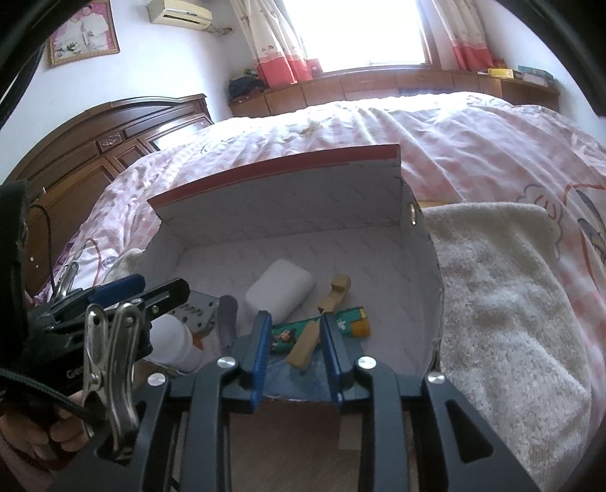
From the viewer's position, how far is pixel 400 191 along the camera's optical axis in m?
0.175

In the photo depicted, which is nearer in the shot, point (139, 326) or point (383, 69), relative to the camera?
point (139, 326)

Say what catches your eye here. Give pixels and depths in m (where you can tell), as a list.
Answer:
- cream towel (503, 295)
- green printed tube (347, 323): 0.153 m
- white rounded block (280, 293): 0.176 m

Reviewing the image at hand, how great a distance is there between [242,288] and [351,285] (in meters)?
0.102

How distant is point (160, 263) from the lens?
0.253m

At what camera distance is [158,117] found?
1.148m

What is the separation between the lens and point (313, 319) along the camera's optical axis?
0.166 metres

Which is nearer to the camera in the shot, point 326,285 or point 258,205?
point 326,285

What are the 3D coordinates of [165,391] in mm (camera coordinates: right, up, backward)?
(-43, -45, -61)

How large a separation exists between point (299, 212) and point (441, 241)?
0.139 m

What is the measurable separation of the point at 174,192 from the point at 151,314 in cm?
15.2

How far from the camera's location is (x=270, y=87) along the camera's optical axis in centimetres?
189.2

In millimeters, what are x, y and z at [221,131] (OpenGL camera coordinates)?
(-334, 599, -937)

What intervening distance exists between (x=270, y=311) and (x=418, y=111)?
0.484 meters

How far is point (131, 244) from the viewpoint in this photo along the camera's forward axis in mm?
405

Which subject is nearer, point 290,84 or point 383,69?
point 383,69

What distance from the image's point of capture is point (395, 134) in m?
0.315

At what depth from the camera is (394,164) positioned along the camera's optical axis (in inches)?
6.12
